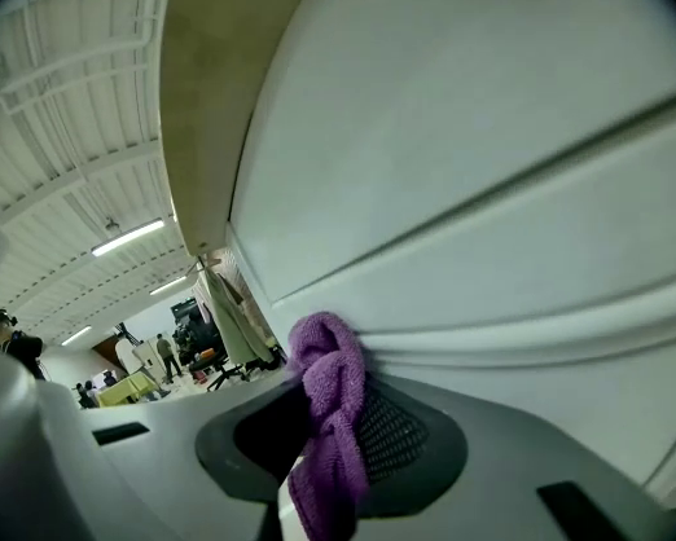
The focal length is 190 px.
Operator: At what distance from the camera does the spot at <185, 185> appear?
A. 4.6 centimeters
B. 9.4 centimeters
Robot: B. 9.4 centimeters
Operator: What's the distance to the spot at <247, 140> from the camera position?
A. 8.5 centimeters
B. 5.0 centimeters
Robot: A. 8.5 centimeters
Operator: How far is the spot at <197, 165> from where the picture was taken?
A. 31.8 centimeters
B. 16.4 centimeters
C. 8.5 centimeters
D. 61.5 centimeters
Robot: C. 8.5 centimeters
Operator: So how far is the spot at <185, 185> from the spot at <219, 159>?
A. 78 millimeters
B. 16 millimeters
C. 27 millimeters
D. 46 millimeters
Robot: C. 27 millimeters
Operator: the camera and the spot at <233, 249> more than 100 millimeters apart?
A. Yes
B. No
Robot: A. Yes
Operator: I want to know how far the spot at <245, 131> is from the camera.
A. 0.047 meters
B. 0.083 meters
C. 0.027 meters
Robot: B. 0.083 meters
